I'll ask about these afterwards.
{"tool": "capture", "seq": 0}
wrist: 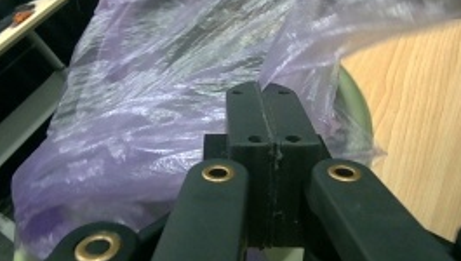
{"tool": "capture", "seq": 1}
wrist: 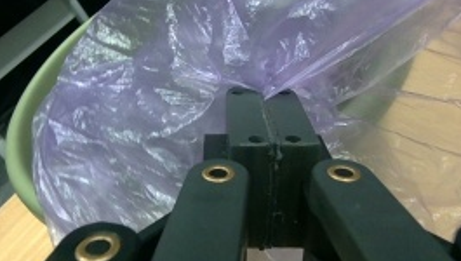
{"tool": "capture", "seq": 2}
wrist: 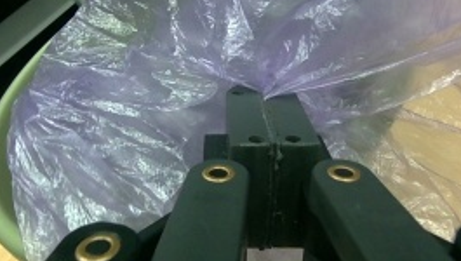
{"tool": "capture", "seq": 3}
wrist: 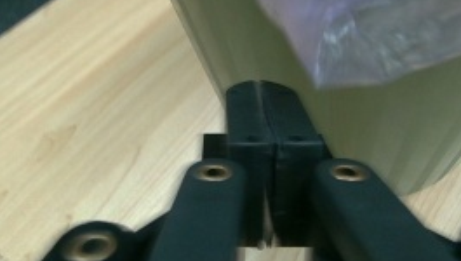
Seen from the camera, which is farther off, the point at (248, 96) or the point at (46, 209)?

the point at (46, 209)

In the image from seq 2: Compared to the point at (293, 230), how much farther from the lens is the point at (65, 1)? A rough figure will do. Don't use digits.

seventy-two inches

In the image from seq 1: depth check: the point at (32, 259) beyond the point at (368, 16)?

yep

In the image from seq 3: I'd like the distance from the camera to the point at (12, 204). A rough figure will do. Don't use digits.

ten inches

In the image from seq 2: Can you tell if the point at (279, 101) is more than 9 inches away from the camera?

nope

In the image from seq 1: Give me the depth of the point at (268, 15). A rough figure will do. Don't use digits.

six inches

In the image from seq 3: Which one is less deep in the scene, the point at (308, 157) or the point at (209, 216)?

the point at (209, 216)

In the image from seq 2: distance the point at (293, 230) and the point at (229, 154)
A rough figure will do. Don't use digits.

one inch

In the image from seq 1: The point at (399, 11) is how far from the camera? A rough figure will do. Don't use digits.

five inches

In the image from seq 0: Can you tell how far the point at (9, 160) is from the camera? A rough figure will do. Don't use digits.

eighty inches

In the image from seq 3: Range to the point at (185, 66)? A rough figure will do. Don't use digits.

twelve inches

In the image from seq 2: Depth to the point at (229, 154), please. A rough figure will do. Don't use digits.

four inches

